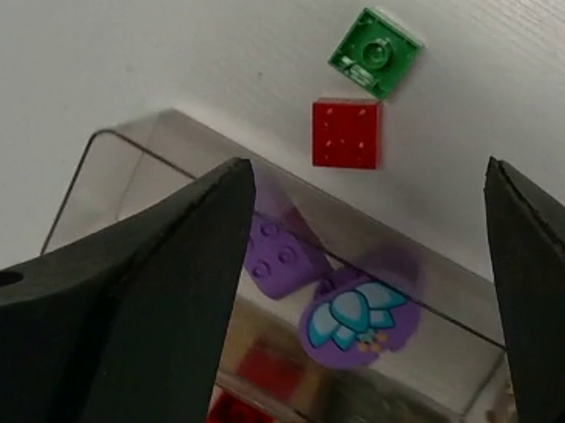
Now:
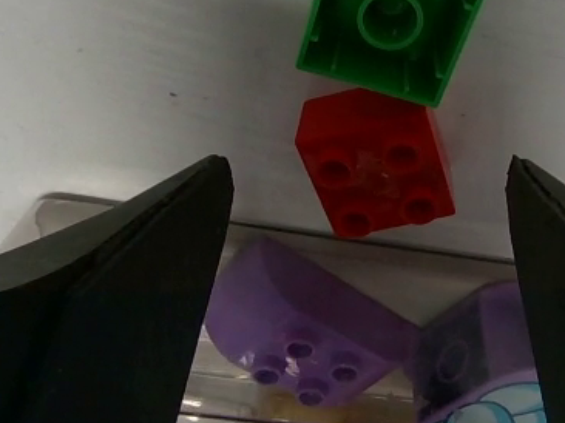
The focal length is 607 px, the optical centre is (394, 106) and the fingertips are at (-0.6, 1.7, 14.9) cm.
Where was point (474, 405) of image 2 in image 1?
[350, 292]
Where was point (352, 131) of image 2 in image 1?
[337, 112]
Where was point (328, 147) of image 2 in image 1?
[323, 118]
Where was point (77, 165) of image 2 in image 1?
[193, 97]
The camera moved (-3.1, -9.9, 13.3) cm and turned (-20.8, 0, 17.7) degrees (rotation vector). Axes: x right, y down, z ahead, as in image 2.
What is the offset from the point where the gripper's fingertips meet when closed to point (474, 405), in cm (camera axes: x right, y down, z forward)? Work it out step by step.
Same point in image 1: (350, 292)
Lens distortion: small
With the camera's turn undone = (350, 292) rotated by (20.8, 0, -17.7) degrees = (375, 74)
Disparity in y = 74 - 405 = -331 px
Pixels from centre = 74 - 106 = -32 px
Depth = (focal length * move down - pixels from centre * move ahead) / disparity = (607 * (-9.9) - (-32) * 13.3) / (-331) = (-6009.3 - (-425.6)) / (-331) = -5583.7 / (-331) = 16.9 cm
Right of the camera = (x - centre x) * depth / focal length = (474 - 394) * 16.9 / 607 = 2.2 cm
Down from the camera = (y - centre y) * depth / focal length = (405 - 106) * 16.9 / 607 = 8.3 cm
From the fingertips = (right, down, depth) - fingertips = (2.2, 8.3, 16.9) - (-0.6, 1.7, 14.9) = (2.8, 6.6, 2.0) cm
If I closed now, would that point be between the fingertips? no
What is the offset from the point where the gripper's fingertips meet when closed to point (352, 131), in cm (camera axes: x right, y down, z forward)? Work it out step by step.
Same point in image 1: (337, 112)
Lens distortion: small
With the camera's turn undone = (337, 112) rotated by (20.8, 0, -17.7) degrees = (303, -95)
Disparity in y = -95 - 131 = -226 px
Pixels from centre = -95 - 106 = -201 px
Depth = (focal length * move down - pixels from centre * move ahead) / disparity = (607 * (-9.9) - (-201) * 13.3) / (-226) = (-6009.3 - (-2673.3)) / (-226) = -3336 / (-226) = 14.8 cm
Right of the camera = (x - centre x) * depth / focal length = (352 - 394) * 14.8 / 607 = -1.0 cm
Down from the camera = (y - centre y) * depth / focal length = (131 - 106) * 14.8 / 607 = 0.6 cm
From the fingertips = (right, down, depth) - fingertips = (-1.0, 0.6, 14.8) - (-0.6, 1.7, 14.9) = (-0.4, -1.1, -0.1) cm
If I closed now, would that point be between the fingertips? maybe
